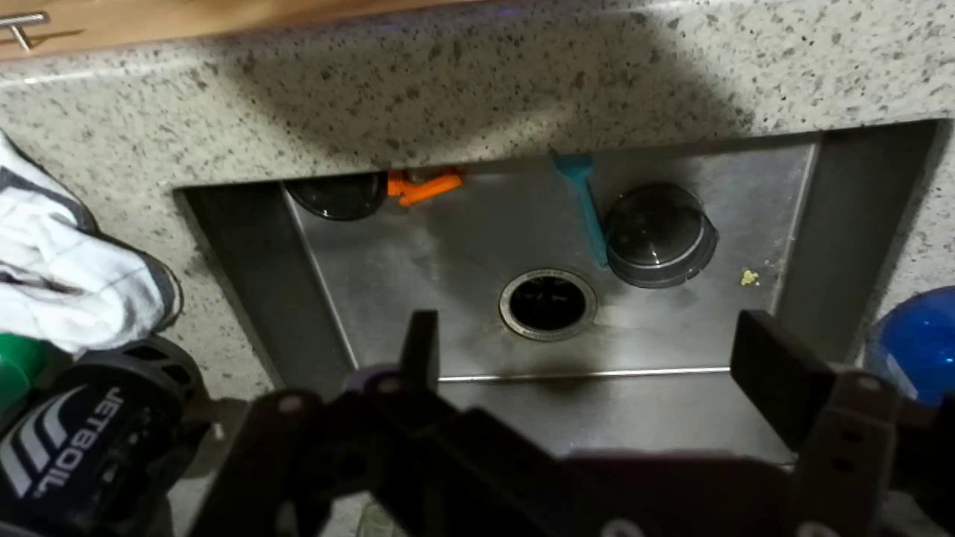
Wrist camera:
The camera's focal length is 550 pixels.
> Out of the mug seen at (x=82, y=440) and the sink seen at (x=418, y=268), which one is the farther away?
the sink
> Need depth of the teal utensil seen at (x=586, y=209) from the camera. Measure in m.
0.558 meters
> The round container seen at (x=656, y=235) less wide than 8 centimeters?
nope
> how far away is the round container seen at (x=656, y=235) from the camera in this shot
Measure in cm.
55.6 centimeters
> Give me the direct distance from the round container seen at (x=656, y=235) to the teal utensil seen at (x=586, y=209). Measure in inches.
3.0 inches
